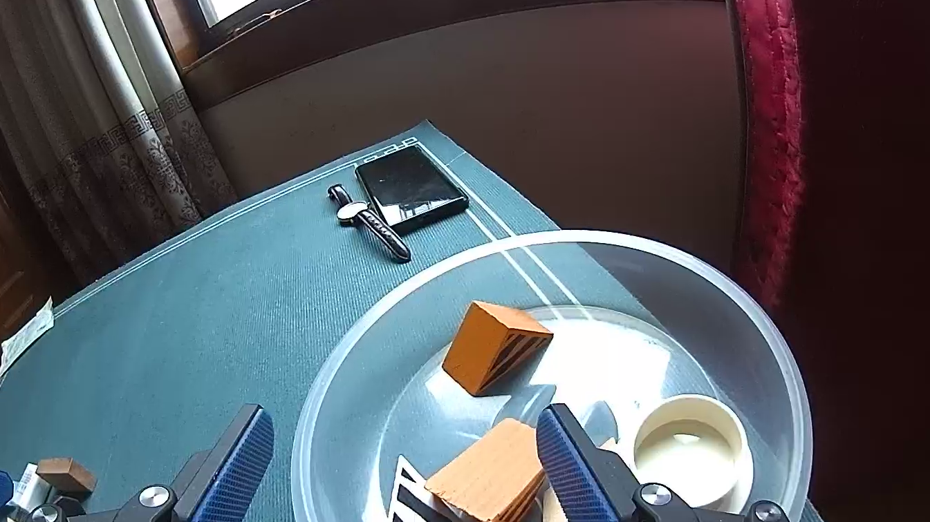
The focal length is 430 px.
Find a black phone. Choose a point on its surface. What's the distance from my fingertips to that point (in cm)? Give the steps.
Where the fingertips would meet: at (411, 413), depth ~ 12.9 cm
Black phone: at (406, 188), depth ~ 39.0 cm
Ahead = object depth - fingertip depth = 39.0 - 12.9 = 26.1 cm
Right of the fingertips ~ -0.2 cm
Down from the fingertips ~ -13.7 cm
Straight-line distance = sqrt(ahead**2 + right**2 + down**2) = sqrt(26.1**2 + (-0.2)**2 + (-13.7)**2) = 29.5 cm
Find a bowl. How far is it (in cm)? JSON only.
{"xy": [648, 325], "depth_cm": 20.6}
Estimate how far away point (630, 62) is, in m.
0.473
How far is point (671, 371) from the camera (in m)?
0.182
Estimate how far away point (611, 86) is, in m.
0.509
